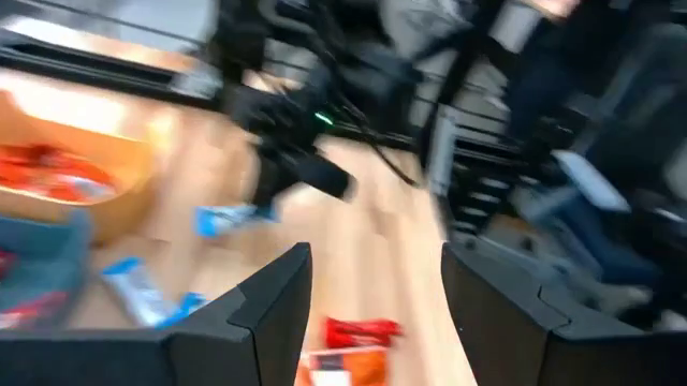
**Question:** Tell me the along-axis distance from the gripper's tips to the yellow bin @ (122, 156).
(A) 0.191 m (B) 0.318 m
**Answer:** B

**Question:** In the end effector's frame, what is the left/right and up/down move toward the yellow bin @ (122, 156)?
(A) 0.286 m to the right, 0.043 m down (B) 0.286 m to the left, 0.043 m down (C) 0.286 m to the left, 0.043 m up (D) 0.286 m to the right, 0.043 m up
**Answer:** B

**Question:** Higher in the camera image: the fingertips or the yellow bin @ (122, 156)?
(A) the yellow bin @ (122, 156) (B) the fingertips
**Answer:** A

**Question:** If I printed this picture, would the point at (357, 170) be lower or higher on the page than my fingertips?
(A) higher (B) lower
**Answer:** A

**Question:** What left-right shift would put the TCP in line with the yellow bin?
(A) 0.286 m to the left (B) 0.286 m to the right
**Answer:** A

